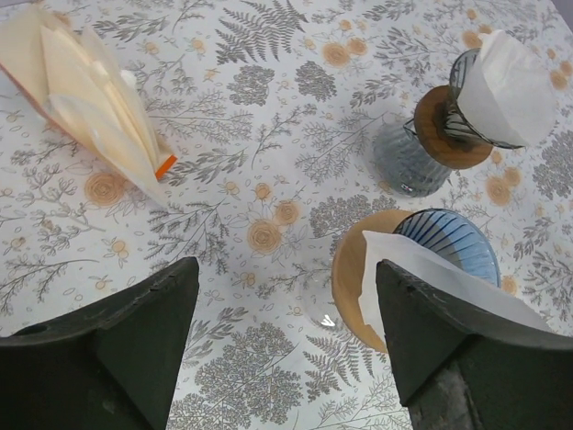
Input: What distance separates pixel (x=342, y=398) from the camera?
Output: 0.398 m
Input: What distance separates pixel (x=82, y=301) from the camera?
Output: 0.356 m
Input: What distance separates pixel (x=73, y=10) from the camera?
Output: 0.430 m
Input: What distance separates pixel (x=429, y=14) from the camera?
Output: 0.588 m
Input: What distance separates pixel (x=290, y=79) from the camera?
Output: 0.485 m
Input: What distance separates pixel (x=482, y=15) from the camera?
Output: 0.622 m
